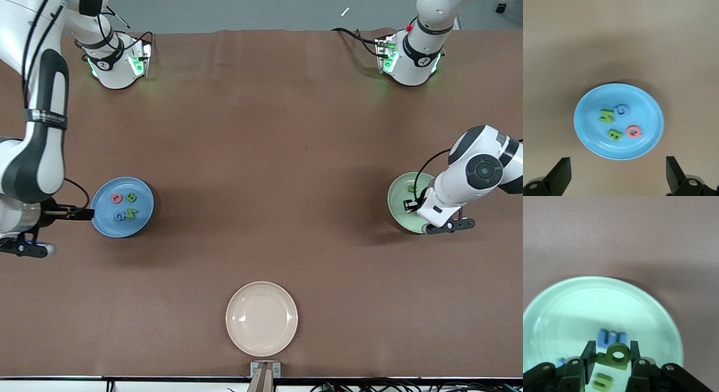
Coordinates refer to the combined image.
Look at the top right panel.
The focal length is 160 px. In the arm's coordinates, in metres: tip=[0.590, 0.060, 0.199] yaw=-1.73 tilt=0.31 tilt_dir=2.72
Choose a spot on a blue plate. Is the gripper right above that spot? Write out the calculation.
Blue plate: at (587, 125)
Where the gripper would land: (630, 91)
Offset right in the picture ≈ -0.103 m
Offset up in the picture ≈ -0.085 m
Picture right, in the arm's axes = (cos(yaw), sin(yaw)) = (cos(-1.73), sin(-1.73)) = (-0.159, -0.987)
Picture up, in the arm's axes = (-sin(yaw), cos(yaw)) = (0.987, -0.159)
Move = offset right * picture right + offset up * picture up = -0.103 * (-0.159, -0.987) + (-0.085) * (0.987, -0.159) = (-0.068, 0.115) m
Target = tip + move = (0.590, 0.060) + (-0.068, 0.115) = (0.522, 0.175) m
Distance to move = sqrt((-0.068)^2 + 0.115^2) = 0.134 m
Lined up (within 0.02 m)? 0.134 >= 0.02, so no
